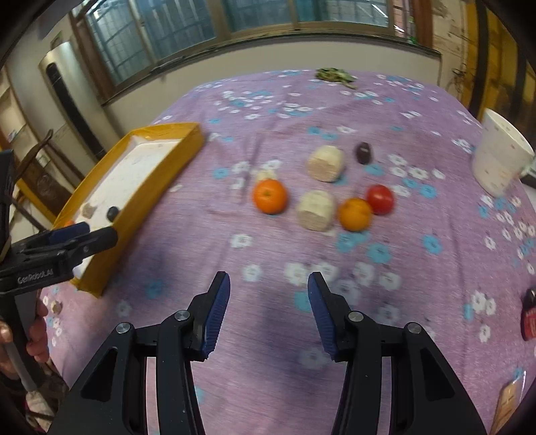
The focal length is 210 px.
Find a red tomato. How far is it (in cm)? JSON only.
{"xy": [380, 198], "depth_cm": 17.2}
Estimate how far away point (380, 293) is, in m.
0.144
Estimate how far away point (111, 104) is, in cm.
128.2
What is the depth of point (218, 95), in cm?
46.2
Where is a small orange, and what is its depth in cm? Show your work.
Pixel: (270, 198)
Edge pixels: (252, 196), (287, 196)
Apparent size = 287 - 252 = 35 px
Actual size ≈ 3.4 cm
Depth = focal length * actual size / apparent size = 210 * 3.4 / 35 = 20.4 cm
